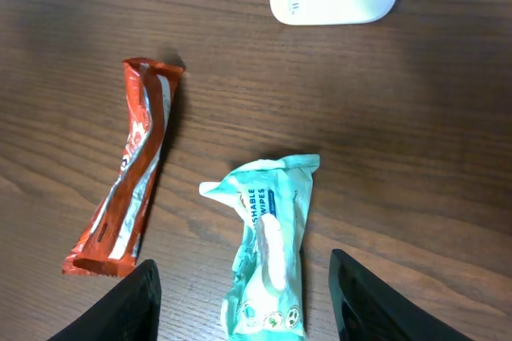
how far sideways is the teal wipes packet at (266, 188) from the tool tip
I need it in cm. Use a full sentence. For the fingers to line up with the teal wipes packet at (266, 188), the hand should shift 1.9 centimeters to the right.
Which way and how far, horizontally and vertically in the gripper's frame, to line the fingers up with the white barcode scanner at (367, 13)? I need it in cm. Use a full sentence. The alignment correction needed for the white barcode scanner at (367, 13) in the tool frame is 9.7 centimeters to the right and 8.2 centimeters up.
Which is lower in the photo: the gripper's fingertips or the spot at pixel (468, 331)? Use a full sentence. The spot at pixel (468, 331) is lower in the photo.
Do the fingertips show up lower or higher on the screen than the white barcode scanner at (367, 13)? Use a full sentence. In the picture, the fingertips appear lower than the white barcode scanner at (367, 13).
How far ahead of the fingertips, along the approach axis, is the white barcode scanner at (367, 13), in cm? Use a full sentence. Along the gripper's pointing direction, the white barcode scanner at (367, 13) lies ahead of the fingertips by 18.3 centimeters.
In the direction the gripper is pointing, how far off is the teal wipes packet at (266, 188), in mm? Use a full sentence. In the pointing direction, the distance still to close between the jaws and the teal wipes packet at (266, 188) is 98 millimeters.
